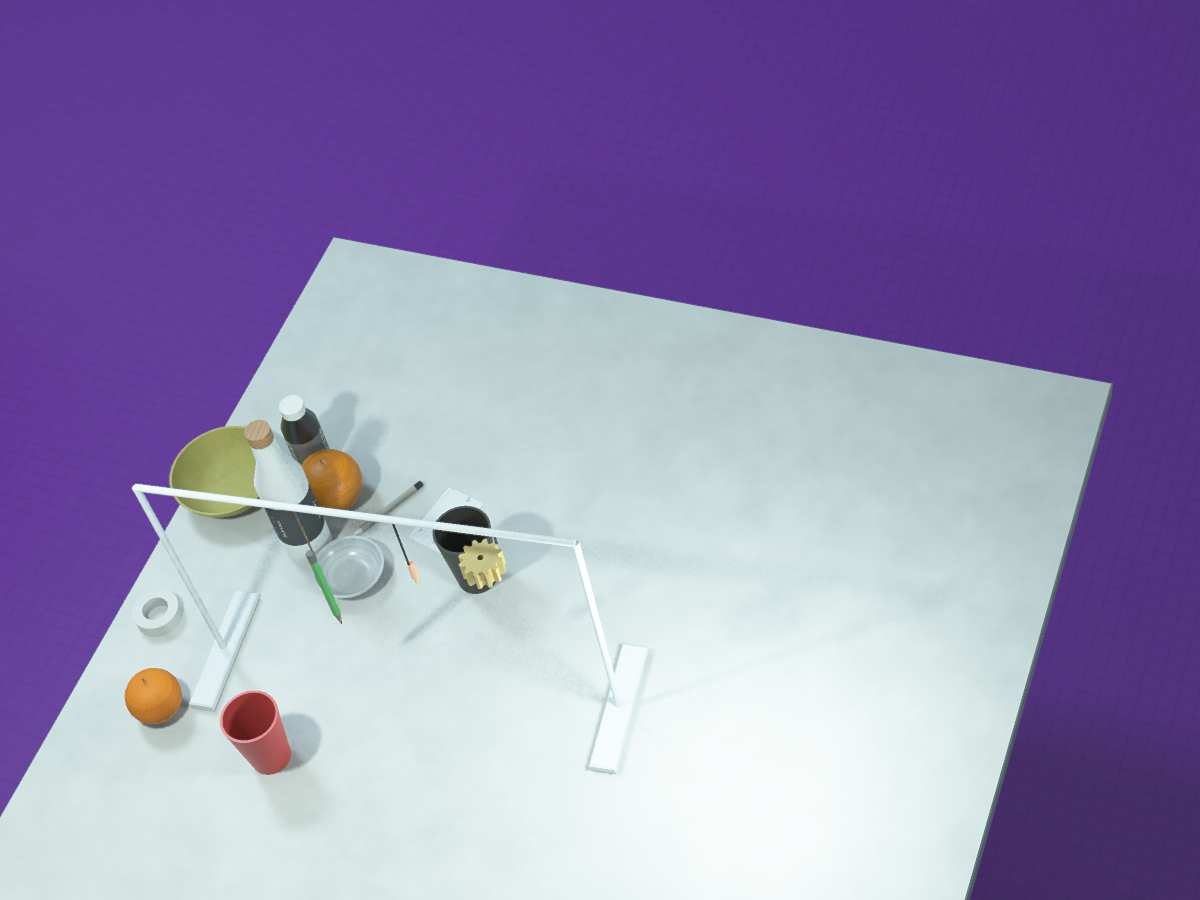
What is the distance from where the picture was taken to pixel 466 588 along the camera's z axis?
2.428 m

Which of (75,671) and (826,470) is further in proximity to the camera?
(75,671)

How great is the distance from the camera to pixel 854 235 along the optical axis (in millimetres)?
3711

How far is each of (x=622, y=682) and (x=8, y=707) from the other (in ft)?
4.732

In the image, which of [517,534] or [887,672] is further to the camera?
[887,672]

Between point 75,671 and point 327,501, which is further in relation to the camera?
point 75,671

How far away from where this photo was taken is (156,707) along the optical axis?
7.704ft

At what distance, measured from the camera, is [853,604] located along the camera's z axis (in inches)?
92.62

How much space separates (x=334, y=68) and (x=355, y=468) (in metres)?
1.878

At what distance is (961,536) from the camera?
2.387m

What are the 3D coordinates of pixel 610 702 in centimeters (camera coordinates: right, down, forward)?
(1.2, 28.4, 230.6)

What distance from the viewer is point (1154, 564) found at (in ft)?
10.524

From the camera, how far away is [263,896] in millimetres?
2236

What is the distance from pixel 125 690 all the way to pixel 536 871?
0.537 m

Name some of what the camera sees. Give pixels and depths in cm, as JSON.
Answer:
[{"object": "cup", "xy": [256, 731], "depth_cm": 233.3}, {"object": "bottle", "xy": [285, 487], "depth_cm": 238.4}]

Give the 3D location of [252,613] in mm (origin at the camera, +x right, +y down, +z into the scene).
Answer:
(-418, 197, 2461)

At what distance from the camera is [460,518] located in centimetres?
240.3

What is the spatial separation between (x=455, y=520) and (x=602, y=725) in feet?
1.002
